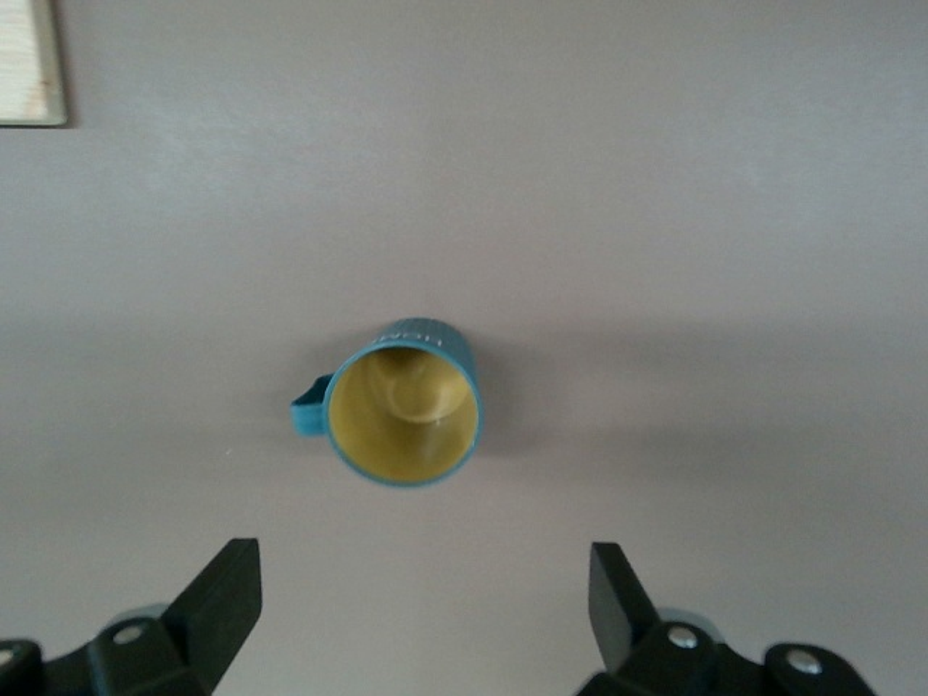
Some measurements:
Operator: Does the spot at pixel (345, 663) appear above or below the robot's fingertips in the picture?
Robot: Below
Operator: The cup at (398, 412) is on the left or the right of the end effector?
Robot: Left
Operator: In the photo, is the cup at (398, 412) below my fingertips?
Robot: No
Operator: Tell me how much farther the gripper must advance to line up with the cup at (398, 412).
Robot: 23.0 centimeters
